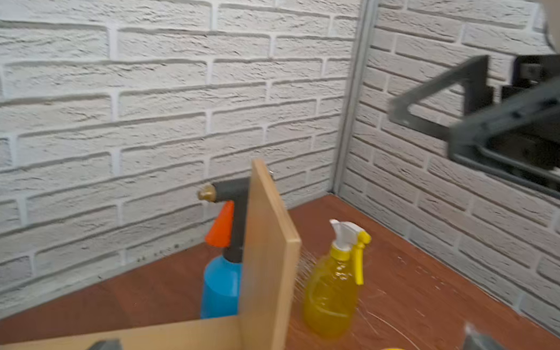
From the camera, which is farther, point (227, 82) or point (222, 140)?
point (222, 140)

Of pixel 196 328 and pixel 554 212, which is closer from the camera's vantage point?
pixel 196 328

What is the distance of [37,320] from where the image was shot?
562mm

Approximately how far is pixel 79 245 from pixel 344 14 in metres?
0.679

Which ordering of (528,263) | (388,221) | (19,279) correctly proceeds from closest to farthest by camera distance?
(19,279), (528,263), (388,221)

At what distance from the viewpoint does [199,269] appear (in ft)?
2.237

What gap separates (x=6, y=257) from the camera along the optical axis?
56.4cm

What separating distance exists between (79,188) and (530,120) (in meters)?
0.608

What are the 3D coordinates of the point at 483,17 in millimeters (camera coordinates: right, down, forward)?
(404, -292, 678)

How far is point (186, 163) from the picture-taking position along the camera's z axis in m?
0.693

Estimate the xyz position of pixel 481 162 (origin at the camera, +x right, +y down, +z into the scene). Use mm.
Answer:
(103, -6, 180)

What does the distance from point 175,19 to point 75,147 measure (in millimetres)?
240

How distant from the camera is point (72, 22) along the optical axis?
0.485 meters

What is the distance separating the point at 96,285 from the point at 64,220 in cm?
11.5

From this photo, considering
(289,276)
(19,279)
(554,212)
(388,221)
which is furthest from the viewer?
(388,221)

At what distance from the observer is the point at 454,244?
2.714 ft

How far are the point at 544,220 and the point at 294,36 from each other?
1.943 feet

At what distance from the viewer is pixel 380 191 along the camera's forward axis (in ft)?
3.130

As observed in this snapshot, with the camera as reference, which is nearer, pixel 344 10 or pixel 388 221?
pixel 344 10

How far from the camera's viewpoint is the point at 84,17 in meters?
0.491

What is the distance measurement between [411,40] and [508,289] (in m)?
0.544

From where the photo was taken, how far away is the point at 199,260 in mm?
704

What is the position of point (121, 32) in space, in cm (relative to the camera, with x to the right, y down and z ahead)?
(-23.1, -19.7, 52.7)
